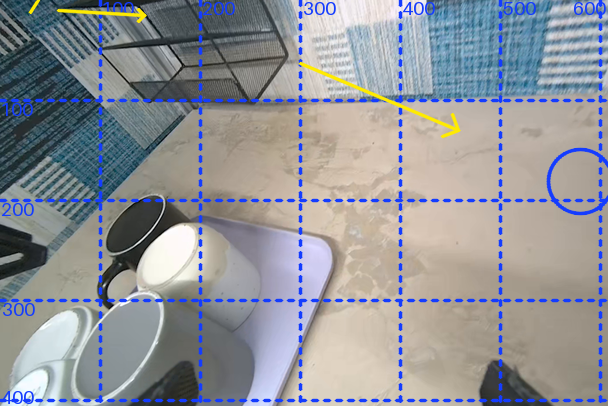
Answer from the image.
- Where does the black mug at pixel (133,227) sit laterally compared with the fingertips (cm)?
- I'd say 22.4 centimeters to the left.
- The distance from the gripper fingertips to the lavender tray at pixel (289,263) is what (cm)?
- 26.1 centimeters away.
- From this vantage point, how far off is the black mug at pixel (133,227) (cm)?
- Roughly 32.4 centimeters.
